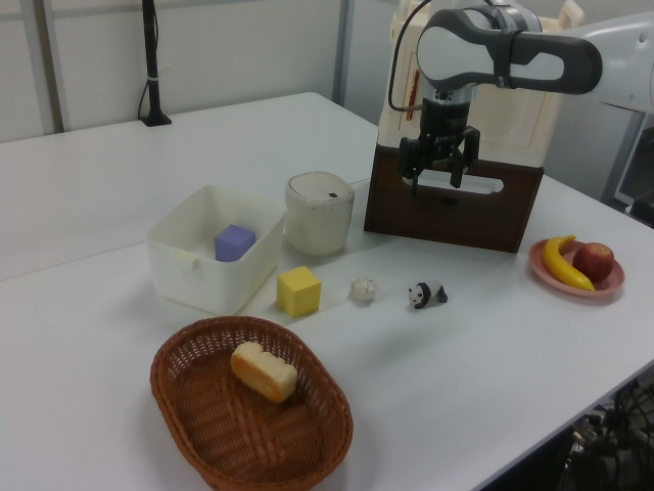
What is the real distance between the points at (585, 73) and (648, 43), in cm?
6.4
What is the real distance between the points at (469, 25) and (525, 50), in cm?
9.5
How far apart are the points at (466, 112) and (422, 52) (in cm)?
18.7
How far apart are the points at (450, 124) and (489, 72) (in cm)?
21.6
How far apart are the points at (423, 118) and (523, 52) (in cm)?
28.8
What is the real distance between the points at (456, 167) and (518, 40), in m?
0.37
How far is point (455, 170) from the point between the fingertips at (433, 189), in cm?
5.1
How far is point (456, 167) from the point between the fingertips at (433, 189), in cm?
5.5
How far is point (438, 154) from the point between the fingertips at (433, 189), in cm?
7.3
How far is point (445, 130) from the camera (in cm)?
97.2
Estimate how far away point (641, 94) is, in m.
0.66
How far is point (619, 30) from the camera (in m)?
0.66
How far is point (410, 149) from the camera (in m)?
0.99
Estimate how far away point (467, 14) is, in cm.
79.2
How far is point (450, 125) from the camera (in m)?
0.97
